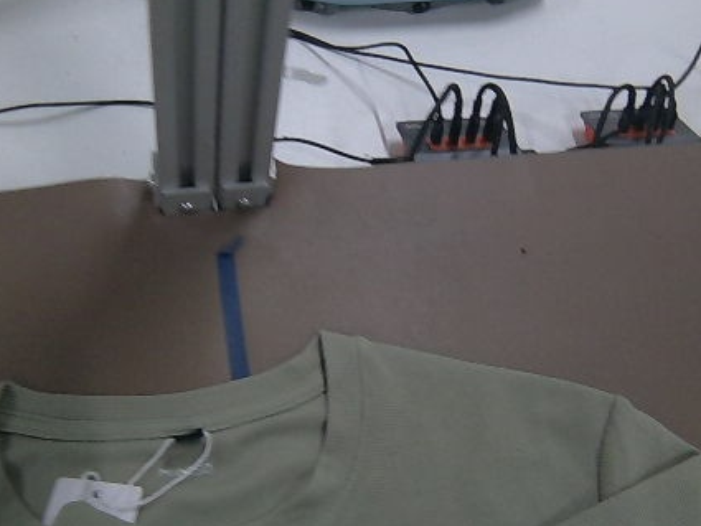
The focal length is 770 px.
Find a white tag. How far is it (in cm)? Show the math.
Pixel: (114, 498)
Endpoints: (48, 502), (139, 502)
Size in the image = 139 - 48 = 91 px
True size: about 4.1 cm
Distance from the camera = focal length * true size / size in the image = 770 * 4.1 / 91 = 34.7 cm
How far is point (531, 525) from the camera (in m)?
0.398
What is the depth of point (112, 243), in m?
0.434
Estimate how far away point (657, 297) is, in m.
0.484
